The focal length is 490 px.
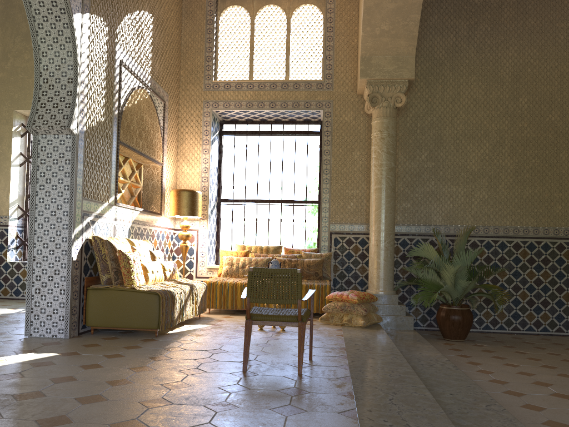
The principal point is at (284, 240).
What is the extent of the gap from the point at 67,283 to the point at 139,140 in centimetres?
374

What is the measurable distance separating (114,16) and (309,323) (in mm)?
6736

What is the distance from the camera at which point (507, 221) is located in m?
11.7

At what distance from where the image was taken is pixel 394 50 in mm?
10903

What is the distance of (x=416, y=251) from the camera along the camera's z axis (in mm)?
10842

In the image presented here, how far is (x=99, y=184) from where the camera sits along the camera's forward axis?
8341 millimetres

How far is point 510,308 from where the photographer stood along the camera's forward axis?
11660 millimetres

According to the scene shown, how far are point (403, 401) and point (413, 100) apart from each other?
9.05 meters

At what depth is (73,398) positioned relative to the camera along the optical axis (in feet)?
14.7

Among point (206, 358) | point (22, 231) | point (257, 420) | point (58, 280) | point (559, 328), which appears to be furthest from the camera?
point (22, 231)

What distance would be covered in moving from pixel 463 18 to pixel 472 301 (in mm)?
6813

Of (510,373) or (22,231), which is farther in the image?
(22,231)

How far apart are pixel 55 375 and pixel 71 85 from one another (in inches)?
177

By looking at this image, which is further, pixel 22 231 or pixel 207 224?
pixel 22 231

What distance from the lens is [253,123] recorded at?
1332cm

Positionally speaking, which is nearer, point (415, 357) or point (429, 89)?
point (415, 357)

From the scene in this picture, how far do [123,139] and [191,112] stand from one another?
3.59 meters

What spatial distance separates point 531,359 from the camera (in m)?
8.70

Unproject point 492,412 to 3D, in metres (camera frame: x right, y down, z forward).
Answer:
(2.12, 1.75, 5.01)

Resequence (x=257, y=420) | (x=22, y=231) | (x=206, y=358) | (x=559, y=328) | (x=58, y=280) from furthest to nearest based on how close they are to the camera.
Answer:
(x=22, y=231) > (x=559, y=328) > (x=58, y=280) > (x=206, y=358) > (x=257, y=420)

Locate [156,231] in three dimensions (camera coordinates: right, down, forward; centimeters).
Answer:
(-290, -23, 1118)

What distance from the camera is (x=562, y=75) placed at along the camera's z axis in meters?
11.7

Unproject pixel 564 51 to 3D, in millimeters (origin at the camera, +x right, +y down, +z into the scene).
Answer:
(6677, -4500, 11719)
